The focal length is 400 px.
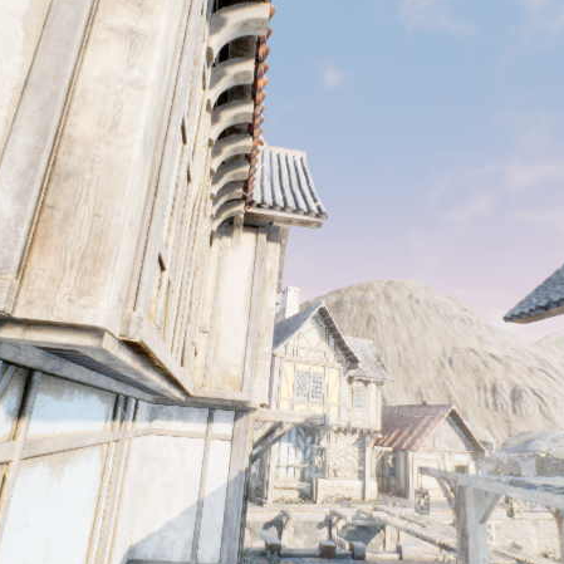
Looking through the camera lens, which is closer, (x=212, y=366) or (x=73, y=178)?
(x=73, y=178)

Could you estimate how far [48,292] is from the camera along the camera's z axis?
5.06 ft

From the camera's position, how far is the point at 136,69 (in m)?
1.95

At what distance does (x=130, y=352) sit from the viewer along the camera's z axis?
2.07 meters

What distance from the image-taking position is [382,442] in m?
28.0

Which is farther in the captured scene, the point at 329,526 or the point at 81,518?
the point at 329,526

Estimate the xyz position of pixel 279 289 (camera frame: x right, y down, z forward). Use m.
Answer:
(-0.09, 0.24, 11.16)

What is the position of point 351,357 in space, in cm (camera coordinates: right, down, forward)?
(359, 402, 2096)

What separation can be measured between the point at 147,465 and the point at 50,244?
5330mm

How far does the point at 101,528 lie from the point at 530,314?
22.9ft

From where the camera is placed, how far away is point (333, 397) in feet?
66.9

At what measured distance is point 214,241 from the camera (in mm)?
6652

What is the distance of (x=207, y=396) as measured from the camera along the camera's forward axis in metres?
5.77

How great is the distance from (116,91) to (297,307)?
79.2 ft

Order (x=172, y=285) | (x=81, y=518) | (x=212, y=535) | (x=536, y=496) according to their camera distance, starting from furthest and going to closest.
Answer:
(x=536, y=496) → (x=212, y=535) → (x=81, y=518) → (x=172, y=285)

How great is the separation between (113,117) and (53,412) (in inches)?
71.5

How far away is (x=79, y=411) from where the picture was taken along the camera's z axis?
2.93 meters

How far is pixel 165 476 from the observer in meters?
5.89

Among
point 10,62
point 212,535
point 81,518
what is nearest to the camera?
point 10,62

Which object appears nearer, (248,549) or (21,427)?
(21,427)

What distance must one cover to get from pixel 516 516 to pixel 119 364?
12.1 m

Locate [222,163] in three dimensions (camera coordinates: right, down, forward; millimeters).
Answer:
(-805, -1569, 5506)

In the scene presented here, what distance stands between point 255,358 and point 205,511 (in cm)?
241
